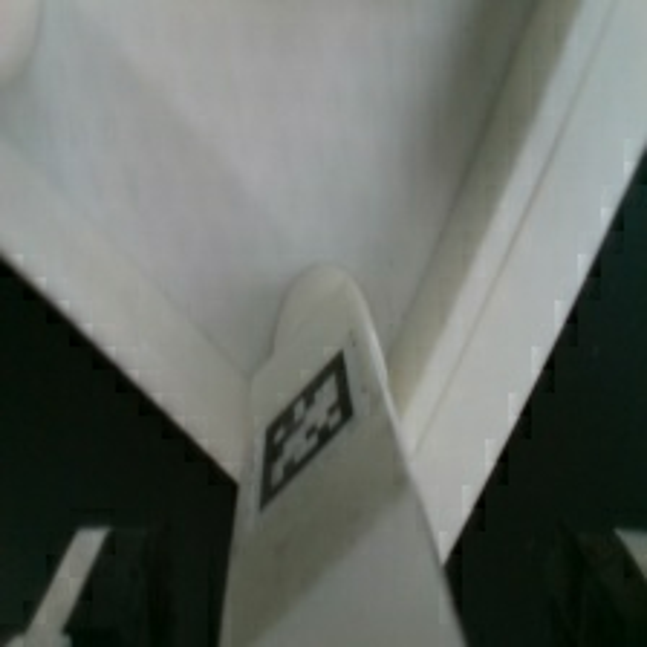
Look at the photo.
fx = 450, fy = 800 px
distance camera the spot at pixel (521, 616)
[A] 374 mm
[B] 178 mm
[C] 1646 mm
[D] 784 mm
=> [B] 178 mm
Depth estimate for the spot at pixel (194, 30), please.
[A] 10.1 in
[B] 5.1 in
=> [B] 5.1 in
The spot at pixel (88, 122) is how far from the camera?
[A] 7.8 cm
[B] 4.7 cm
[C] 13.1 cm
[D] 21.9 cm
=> [C] 13.1 cm
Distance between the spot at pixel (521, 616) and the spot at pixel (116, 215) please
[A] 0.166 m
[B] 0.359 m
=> [A] 0.166 m
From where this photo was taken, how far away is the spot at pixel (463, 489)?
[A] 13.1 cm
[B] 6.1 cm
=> [A] 13.1 cm
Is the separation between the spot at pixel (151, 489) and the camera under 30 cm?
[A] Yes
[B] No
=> [A] Yes
